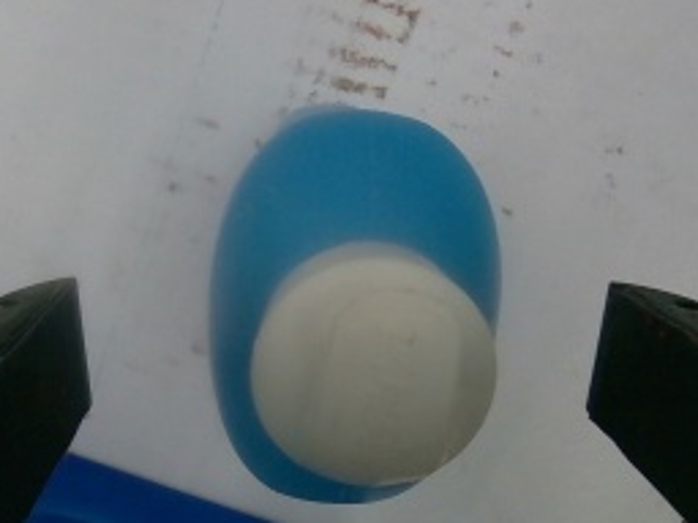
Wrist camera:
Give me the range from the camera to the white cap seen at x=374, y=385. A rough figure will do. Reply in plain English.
Around 0.07 m.
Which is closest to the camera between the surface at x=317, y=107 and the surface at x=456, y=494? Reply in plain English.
The surface at x=317, y=107 is closest.
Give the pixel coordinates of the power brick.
I'd need a view that shows the power brick, and this one doesn't.
